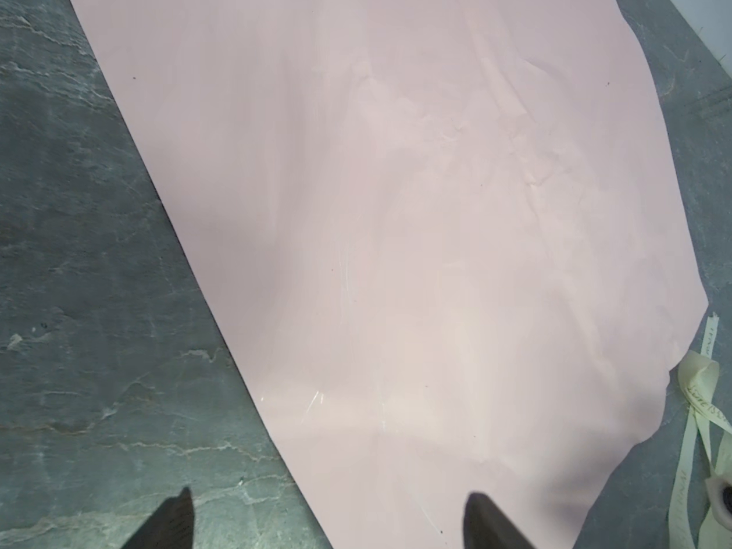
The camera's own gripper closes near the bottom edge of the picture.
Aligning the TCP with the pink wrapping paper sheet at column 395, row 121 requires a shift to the right.
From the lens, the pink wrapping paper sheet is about 0.252 metres away.
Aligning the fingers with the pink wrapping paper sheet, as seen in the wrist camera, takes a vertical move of 0.068 metres up.
